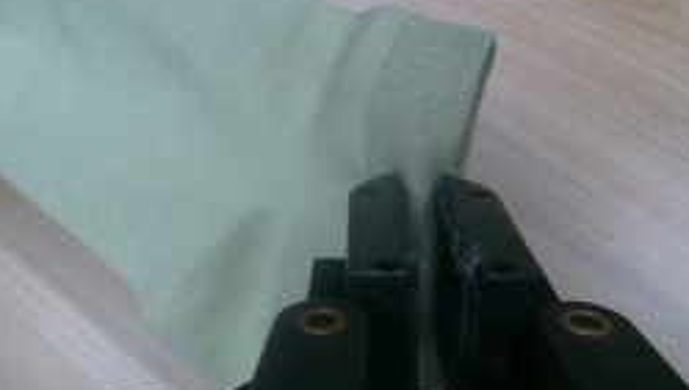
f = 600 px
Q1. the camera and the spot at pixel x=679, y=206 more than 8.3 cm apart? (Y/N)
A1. Y.

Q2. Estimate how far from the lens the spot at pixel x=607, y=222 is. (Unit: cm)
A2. Around 18.5 cm.

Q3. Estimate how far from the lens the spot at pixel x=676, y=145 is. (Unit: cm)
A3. Around 19.0 cm.

